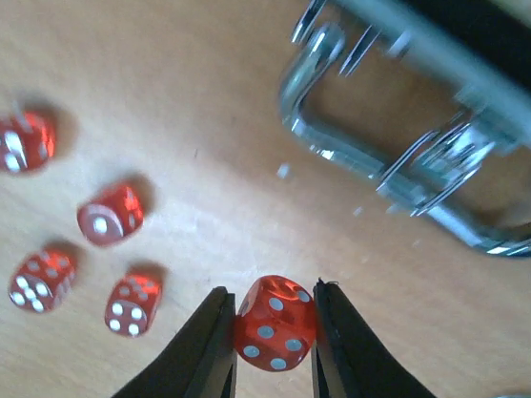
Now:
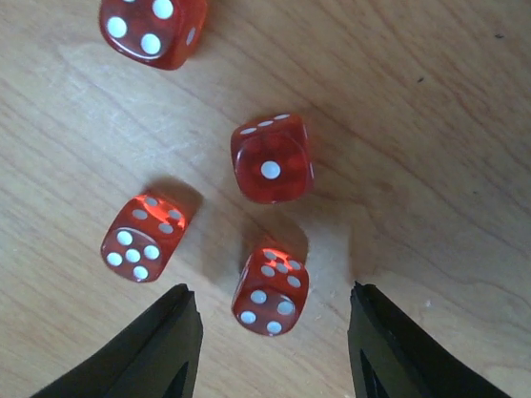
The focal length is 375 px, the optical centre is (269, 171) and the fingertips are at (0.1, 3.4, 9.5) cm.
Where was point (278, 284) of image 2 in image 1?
[131, 300]
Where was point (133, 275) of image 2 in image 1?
[34, 309]
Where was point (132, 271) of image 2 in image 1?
[32, 306]
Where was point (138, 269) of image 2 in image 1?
[35, 303]
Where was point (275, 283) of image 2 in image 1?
[129, 300]
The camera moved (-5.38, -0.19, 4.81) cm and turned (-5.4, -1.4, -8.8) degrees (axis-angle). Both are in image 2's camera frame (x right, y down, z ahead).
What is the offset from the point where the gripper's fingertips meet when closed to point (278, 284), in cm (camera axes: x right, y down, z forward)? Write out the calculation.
Match in image 1: (131, 300)
Lens distortion: small
With the camera's turn undone = (131, 300) rotated by (5.4, 1.4, 8.8) degrees = (130, 240)
Parallax in x = 130 − 278 = -148 px
Pixels from centre = 130 − 269 = -139 px
Depth = (focal length × move right − pixels from centre × move ahead) ÷ parallax = (375 × (-5.38) − (-139) × 4.81) ÷ (-148) = (-2017.5 − (-668.59)) ÷ (-148) = -1348.91 ÷ (-148) = 9.1 cm
Right of the camera = (x − centre x) × depth ÷ focal length = (278 − 269) × 9.1 ÷ 375 = 0.2 cm
Down from the camera = (y − centre y) × depth ÷ focal length = (284 − 171) × 9.1 ÷ 375 = 2.7 cm
From the fingertips = (right, down, depth) − fingertips = (0.2, 2.7, 9.1) − (0.1, 3.4, 9.5) = (0.1, -0.7, -0.4) cm
Between the fingers? yes
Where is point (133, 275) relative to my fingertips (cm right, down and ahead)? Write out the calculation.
Match in image 1: (34, 309)
Lens distortion: small
With the camera's turn undone = (34, 309) rotated by (5.4, 1.4, 8.8) degrees = (37, 234)
Parallax in x = 37 − 133 = -96 px
Pixels from centre = 37 − 269 = -232 px
Depth = (focal length × move right − pixels from centre × move ahead) ÷ parallax = (375 × (-5.38) − (-232) × 4.81) ÷ (-96) = (-2017.5 − (-1115.92)) ÷ (-96) = -901.58 ÷ (-96) = 9.4 cm
Right of the camera = (x − centre x) × depth ÷ focal length = (133 − 269) × 9.4 ÷ 375 = -3.4 cm
Down from the camera = (y − centre y) × depth ÷ focal length = (275 − 171) × 9.4 ÷ 375 = 2.6 cm
From the fingertips = (right, down, depth) − fingertips = (-3.4, 2.6, 9.4) − (0.1, 3.4, 9.5) = (-3.5, -0.8, -0.1) cm
Between the fingers? maybe
